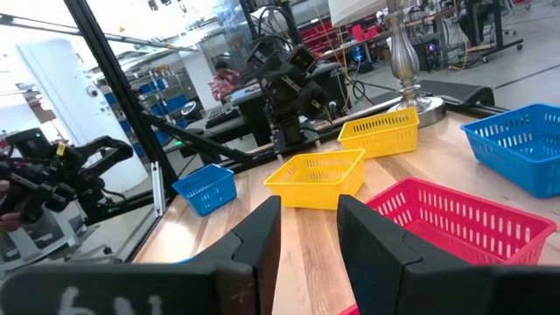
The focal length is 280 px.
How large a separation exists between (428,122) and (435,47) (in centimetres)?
357.5

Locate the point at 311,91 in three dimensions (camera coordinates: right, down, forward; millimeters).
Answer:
(59, -137, 576)

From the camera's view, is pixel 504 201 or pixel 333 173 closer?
pixel 504 201

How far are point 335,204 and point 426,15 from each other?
3987mm

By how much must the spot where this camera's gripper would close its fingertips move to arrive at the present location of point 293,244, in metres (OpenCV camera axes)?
(0.005, 0.101, 0.285)

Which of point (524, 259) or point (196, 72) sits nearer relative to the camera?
point (524, 259)

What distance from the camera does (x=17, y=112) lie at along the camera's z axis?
9.842 ft

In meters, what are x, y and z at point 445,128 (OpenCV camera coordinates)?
(0.332, -0.062, 0.570)

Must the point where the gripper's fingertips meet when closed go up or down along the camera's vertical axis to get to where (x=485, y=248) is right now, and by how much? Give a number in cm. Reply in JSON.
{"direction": "down", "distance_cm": 7.1}

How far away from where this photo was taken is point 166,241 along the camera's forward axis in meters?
0.532

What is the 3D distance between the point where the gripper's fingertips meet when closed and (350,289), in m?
0.226

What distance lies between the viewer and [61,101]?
3.011 metres

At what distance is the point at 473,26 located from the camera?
136.49 inches

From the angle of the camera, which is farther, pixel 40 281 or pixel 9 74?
pixel 9 74

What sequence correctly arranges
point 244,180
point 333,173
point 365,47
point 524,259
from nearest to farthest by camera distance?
point 524,259 → point 333,173 → point 244,180 → point 365,47

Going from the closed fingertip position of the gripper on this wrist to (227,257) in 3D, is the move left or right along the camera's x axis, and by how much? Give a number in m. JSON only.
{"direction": "left", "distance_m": 0.022}

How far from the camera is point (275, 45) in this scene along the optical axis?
0.589 m

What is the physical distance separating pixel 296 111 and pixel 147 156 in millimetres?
395

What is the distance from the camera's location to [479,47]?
3.510 m

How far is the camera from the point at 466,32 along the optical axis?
3537 mm

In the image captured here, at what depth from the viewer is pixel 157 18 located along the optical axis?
383.3 centimetres

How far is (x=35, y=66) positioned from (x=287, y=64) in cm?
350.0

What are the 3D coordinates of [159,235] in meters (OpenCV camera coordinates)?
(-0.247, 0.155, 0.567)

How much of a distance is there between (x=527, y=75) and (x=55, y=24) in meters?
5.010

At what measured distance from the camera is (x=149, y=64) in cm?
390.5

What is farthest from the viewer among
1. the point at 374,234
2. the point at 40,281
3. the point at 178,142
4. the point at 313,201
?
the point at 178,142

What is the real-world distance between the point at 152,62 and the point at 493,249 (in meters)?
4.399
